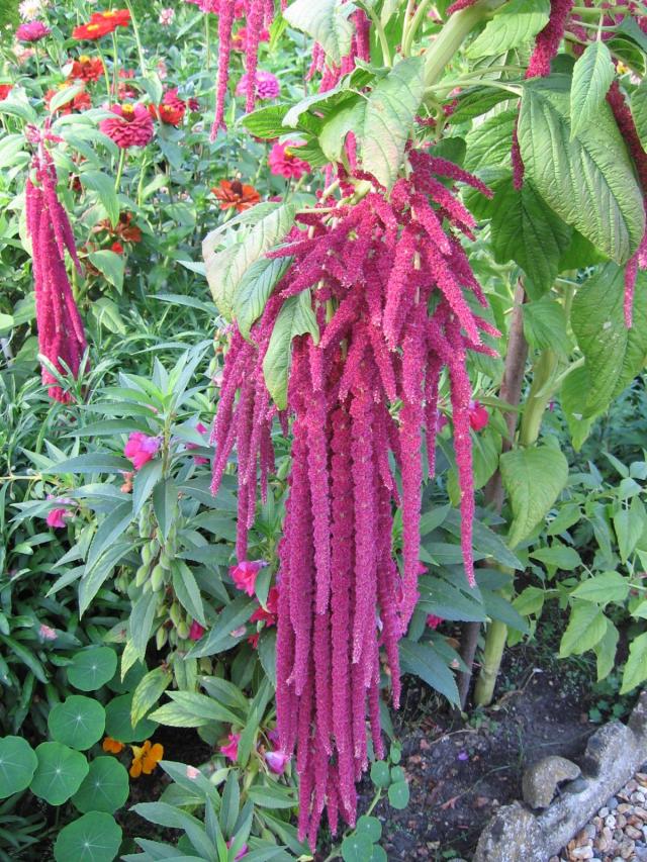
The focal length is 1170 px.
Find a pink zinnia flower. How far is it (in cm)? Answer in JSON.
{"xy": [128, 125], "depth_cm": 190.1}
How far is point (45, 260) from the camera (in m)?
1.59
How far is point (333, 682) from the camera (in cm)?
104.0
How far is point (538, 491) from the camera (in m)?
1.32
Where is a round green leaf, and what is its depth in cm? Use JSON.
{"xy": [58, 772], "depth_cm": 132.4}
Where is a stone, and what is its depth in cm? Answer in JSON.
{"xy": [547, 779], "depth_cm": 146.0}
